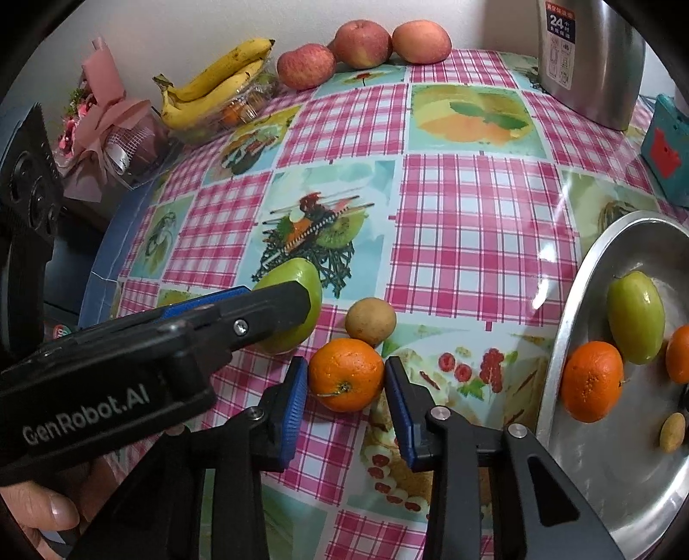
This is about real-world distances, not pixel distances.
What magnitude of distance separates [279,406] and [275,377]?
0.086 metres

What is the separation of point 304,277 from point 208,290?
0.138 m

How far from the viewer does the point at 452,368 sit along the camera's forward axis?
0.129 meters

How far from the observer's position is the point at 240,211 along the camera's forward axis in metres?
0.231

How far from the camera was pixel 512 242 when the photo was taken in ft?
0.442

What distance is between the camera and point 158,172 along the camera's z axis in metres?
0.391

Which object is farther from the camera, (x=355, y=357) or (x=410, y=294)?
(x=410, y=294)

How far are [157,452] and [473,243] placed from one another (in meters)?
0.179

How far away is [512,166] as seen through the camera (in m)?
0.147

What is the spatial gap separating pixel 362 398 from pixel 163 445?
8.6 cm

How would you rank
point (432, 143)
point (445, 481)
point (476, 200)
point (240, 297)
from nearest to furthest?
point (445, 481) → point (240, 297) → point (476, 200) → point (432, 143)

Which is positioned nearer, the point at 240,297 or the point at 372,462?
the point at 240,297

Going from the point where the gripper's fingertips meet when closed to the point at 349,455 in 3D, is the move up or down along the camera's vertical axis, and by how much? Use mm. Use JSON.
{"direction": "down", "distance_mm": 55}

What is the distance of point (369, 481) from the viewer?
4.85 inches

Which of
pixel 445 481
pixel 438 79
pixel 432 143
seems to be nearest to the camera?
pixel 445 481

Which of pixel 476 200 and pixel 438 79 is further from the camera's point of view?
pixel 438 79

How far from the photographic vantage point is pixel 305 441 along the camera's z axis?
143 mm

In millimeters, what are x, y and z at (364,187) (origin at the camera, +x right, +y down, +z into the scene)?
(16, -82, 186)

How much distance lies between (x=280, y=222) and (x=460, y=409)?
0.185 metres

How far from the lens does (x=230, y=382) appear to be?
6.95 inches

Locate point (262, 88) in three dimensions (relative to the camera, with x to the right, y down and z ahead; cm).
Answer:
(-11.4, -29.0, 27.1)

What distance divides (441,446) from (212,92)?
441 mm

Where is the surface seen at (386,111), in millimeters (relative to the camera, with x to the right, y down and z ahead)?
(41, -174, 203)

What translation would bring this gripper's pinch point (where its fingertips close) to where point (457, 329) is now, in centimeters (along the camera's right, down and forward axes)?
(6.1, -1.8, 0.5)

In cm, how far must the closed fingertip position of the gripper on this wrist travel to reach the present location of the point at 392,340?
3.3

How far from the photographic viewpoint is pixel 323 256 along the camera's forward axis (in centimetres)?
18.0

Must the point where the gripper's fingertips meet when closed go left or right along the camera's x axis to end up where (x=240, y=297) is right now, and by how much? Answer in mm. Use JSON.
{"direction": "left", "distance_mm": 36}
